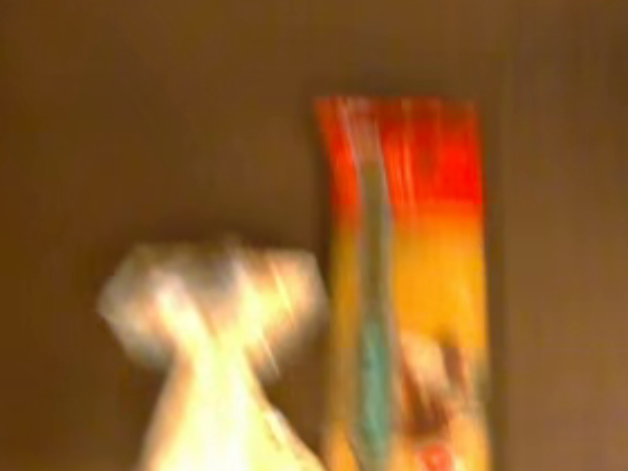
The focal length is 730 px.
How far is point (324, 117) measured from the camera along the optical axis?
0.424 meters

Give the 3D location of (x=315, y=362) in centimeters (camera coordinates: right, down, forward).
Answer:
(0.0, 7.5, 43.0)

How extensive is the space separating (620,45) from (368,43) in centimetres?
14.2

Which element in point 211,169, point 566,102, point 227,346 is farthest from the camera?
point 211,169

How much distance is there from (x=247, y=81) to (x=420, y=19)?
113mm

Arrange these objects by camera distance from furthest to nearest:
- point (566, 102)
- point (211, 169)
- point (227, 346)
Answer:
1. point (211, 169)
2. point (566, 102)
3. point (227, 346)

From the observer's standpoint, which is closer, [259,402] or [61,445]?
[259,402]

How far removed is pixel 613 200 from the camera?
1.350 feet

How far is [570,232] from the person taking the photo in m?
0.413

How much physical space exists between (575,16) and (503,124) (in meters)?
0.074

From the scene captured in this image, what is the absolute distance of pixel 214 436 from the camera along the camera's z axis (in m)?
0.394

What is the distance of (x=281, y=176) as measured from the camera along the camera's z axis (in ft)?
1.483

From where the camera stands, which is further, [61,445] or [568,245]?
[61,445]

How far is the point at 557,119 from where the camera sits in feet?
1.392

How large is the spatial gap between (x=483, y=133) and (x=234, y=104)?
6.09 inches

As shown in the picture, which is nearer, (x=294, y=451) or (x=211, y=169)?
(x=294, y=451)

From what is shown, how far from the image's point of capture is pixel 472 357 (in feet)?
1.273

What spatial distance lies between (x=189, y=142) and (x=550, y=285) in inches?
9.27

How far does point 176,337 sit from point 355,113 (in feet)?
0.529

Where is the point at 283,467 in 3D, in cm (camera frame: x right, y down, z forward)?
(-1.7, 13.0, 40.4)

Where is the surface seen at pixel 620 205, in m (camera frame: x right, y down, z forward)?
(0.166, -0.016, 0.410)

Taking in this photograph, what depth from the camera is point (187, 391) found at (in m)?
0.394

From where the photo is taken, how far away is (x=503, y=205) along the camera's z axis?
423mm
